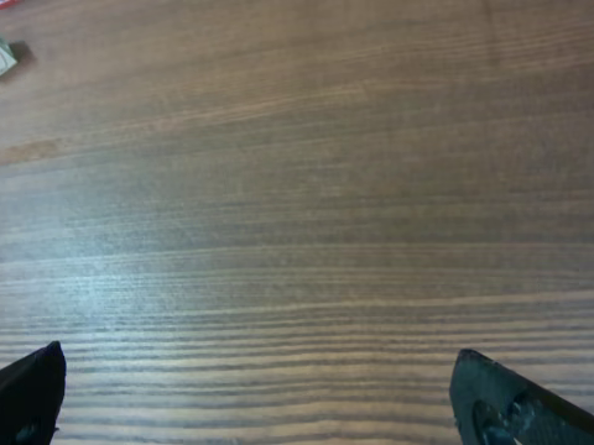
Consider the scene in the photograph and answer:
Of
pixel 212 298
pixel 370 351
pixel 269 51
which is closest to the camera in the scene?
pixel 370 351

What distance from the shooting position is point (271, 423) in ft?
0.632

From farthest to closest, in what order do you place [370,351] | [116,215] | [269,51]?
[269,51]
[116,215]
[370,351]

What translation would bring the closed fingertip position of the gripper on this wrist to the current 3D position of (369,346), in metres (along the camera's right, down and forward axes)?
(0.044, 0.025, 0.103)

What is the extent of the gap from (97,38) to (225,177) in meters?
0.174

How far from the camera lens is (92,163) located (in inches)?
10.30

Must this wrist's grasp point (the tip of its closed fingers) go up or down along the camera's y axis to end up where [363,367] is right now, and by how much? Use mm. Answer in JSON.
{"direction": "down", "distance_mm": 35}

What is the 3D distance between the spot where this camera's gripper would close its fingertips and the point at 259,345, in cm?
11.5

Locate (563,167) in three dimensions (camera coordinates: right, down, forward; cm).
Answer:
(13.2, -2.7, 21.2)

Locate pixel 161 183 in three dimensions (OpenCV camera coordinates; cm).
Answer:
(-8.6, -2.5, 24.7)

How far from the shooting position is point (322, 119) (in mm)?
244

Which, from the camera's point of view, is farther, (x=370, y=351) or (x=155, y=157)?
(x=155, y=157)

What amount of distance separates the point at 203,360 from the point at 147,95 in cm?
18.3

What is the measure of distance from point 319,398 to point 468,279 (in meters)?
0.091

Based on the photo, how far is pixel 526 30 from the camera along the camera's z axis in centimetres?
24.1

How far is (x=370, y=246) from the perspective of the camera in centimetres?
21.4

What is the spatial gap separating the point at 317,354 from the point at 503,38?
0.679 feet

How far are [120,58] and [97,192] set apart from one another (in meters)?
0.109

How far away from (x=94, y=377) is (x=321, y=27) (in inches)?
10.11

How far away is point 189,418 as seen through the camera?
19.9cm

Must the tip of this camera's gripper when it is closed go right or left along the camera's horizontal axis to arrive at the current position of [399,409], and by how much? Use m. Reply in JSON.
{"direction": "right", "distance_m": 0.055}

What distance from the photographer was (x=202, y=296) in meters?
0.219

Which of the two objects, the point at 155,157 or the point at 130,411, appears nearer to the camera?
the point at 130,411

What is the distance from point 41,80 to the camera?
0.971ft

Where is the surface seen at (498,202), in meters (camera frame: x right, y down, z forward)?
(0.100, -0.010, 0.211)

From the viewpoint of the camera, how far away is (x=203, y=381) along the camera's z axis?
204 mm
